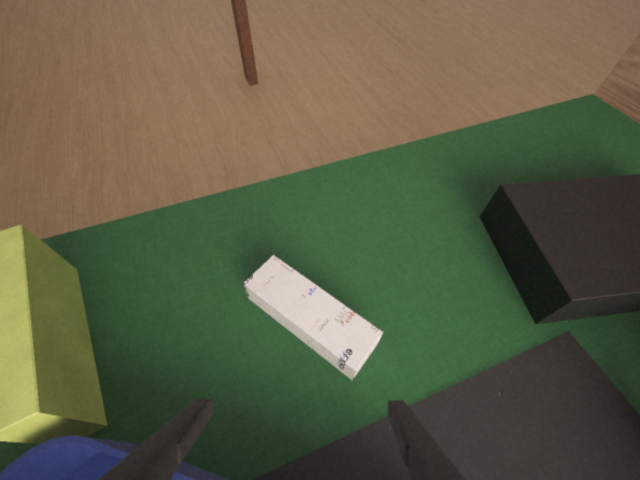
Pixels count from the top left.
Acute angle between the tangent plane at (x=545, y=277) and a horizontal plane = 90°
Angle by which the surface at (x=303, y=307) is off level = 0°
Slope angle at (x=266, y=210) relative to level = 0°
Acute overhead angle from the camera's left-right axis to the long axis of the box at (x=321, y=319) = 38°
